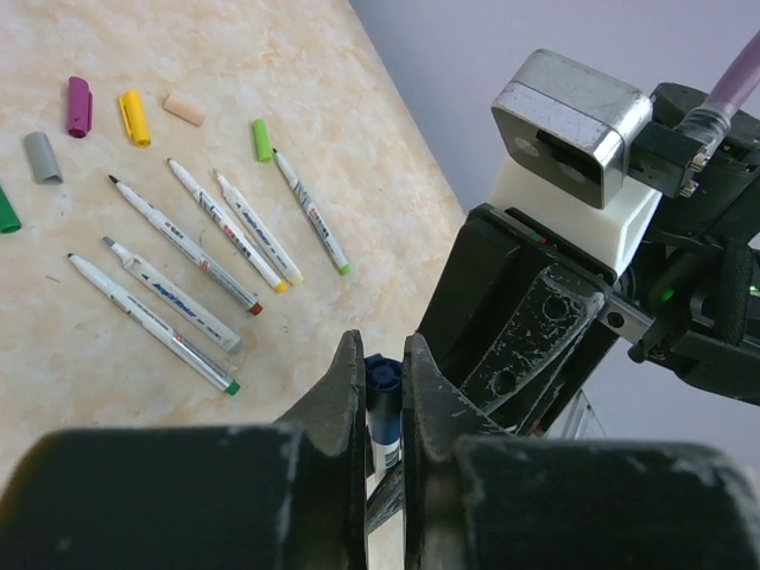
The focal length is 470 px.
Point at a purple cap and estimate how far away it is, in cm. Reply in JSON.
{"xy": [80, 97], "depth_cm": 30.4}
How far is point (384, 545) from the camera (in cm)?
35.9
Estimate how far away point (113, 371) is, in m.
0.27
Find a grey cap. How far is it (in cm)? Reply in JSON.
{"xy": [45, 171], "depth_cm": 27.2}
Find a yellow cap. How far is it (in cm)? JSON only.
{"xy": [131, 101], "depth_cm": 33.1}
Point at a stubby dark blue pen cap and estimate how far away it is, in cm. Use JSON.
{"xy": [384, 371], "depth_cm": 11.1}
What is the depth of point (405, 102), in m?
0.72
